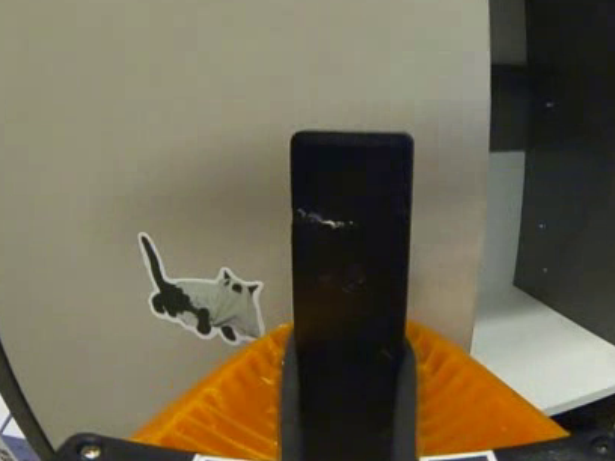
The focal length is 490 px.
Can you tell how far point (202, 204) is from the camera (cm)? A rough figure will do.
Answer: It's about 16 cm away.
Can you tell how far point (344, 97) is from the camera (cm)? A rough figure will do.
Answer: It's about 14 cm away.
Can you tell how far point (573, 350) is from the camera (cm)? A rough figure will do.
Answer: It's about 43 cm away.
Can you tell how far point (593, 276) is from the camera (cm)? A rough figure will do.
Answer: It's about 45 cm away.
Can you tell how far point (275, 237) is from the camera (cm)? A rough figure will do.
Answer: It's about 16 cm away.
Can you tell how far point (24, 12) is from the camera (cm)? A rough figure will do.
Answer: It's about 16 cm away.
